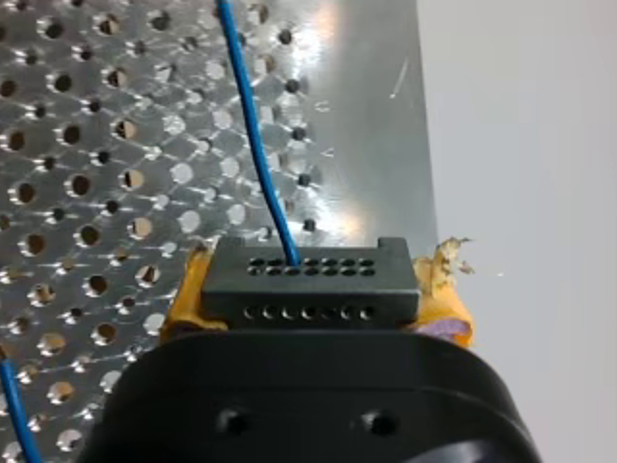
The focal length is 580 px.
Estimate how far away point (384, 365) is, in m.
0.084
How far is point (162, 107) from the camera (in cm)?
23.1
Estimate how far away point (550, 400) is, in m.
0.309
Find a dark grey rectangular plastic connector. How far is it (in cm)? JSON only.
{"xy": [351, 286], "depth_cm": 11.7}
